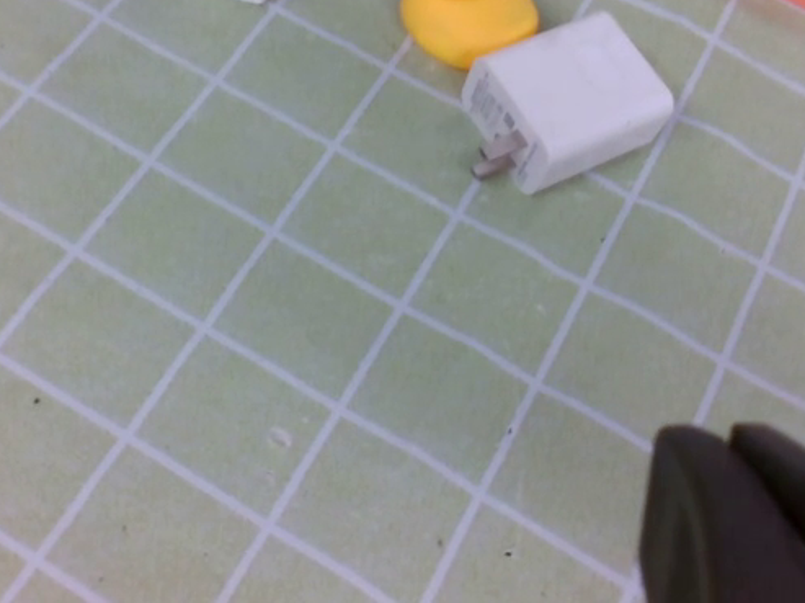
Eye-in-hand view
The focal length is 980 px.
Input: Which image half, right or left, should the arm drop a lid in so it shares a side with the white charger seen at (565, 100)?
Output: right
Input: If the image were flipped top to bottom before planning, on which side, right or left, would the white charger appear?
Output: right
